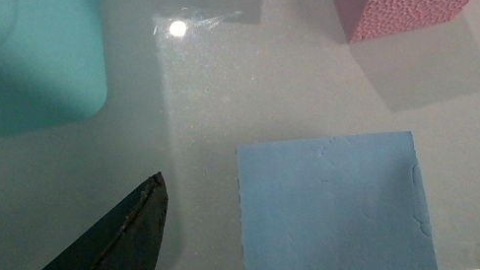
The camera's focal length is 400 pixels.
- tool tip to the blue block at (336, 237), in tool frame
(Unit: cm)
- 0.8 cm right, 2.7 cm down, 0.1 cm forward
